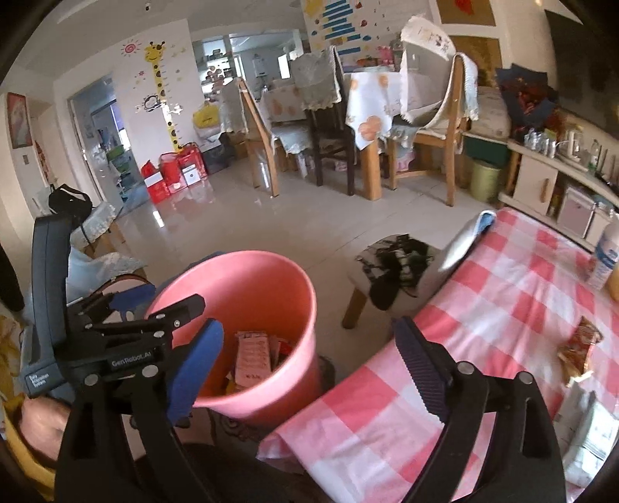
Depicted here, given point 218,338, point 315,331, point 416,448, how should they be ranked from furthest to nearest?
point 315,331 → point 416,448 → point 218,338

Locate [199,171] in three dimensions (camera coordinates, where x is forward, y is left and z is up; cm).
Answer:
(252.8, 135.2, 101.9)

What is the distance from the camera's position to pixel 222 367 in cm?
37.4

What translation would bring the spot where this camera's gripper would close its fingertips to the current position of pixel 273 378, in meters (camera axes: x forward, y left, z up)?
(0.049, 0.033, -0.064)

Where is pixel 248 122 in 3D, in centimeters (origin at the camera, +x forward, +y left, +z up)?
(137.1, 41.9, 89.5)

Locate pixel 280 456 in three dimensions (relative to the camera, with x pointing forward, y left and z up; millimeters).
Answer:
(178, 32, -205)

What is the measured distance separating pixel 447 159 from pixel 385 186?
20.13 inches

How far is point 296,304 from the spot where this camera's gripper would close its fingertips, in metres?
0.187

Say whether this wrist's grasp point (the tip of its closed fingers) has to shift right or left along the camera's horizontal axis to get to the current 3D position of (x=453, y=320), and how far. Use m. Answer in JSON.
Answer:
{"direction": "right", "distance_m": 0.165}

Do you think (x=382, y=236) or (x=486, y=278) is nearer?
(x=486, y=278)

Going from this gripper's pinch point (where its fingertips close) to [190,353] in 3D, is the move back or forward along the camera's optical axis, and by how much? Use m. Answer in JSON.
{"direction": "back", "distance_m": 0.048}

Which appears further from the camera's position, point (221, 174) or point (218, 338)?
point (221, 174)

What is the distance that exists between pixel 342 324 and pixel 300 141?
1271mm

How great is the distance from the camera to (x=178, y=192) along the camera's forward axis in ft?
8.130

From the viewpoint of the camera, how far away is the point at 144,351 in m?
0.097

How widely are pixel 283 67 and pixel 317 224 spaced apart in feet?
15.311

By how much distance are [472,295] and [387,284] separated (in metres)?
0.280

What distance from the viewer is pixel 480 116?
1001mm

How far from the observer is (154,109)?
6.711 feet

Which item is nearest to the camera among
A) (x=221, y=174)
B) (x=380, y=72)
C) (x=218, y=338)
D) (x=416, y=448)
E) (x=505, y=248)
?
(x=218, y=338)

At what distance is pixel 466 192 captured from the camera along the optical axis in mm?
1337

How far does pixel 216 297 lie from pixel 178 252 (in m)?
1.341

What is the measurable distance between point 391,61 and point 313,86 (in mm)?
579

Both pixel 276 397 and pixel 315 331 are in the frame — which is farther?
pixel 315 331

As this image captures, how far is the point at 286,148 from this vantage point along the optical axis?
58.52 inches

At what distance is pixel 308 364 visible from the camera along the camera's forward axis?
242mm

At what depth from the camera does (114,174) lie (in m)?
2.850
